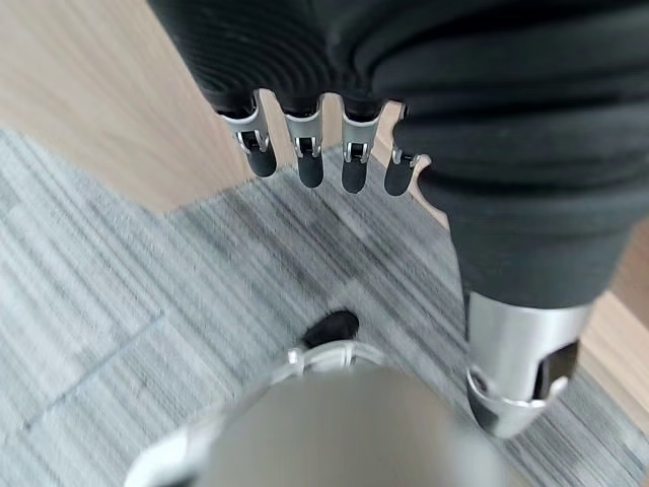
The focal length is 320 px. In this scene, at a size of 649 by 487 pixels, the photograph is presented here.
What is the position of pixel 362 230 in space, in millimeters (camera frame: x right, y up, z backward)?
(60, 59, -619)

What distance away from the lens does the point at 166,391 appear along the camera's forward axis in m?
0.565

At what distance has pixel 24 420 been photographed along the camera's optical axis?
547mm

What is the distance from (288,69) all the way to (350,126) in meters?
0.076

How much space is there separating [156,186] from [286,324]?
312mm

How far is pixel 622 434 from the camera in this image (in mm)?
574

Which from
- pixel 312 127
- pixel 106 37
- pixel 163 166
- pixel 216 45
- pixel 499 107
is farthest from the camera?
pixel 163 166

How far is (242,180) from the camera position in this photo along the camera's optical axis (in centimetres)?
60.6

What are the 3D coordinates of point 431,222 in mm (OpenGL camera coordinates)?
(196, 76, -626)

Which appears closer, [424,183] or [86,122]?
[424,183]

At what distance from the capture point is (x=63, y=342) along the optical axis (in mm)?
568

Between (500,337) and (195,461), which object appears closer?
(500,337)

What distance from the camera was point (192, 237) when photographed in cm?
60.4

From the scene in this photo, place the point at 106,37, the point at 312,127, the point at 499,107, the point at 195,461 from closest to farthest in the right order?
the point at 499,107 < the point at 312,127 < the point at 195,461 < the point at 106,37

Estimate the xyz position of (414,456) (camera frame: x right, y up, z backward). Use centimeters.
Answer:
(4.1, -9.7, -15.9)

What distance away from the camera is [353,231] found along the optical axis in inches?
24.32

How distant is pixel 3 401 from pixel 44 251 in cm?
27.1

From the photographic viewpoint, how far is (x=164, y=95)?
0.335 m

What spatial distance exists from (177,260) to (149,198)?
0.426 ft

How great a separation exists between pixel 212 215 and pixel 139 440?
1.367 feet

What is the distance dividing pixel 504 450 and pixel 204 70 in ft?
2.323

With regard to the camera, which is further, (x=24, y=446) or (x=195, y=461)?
(x=24, y=446)

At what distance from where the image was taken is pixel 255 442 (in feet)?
0.585
